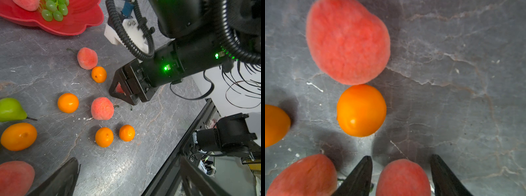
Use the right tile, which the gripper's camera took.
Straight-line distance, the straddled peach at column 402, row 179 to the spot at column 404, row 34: 10 cm.
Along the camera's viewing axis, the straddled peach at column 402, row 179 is 8 cm out.
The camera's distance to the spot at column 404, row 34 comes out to 8 cm.
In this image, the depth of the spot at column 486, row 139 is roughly 9 cm.
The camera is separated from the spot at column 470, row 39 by 7 cm.
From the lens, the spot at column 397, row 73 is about 9 cm away.
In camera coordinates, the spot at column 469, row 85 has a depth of 8 cm.
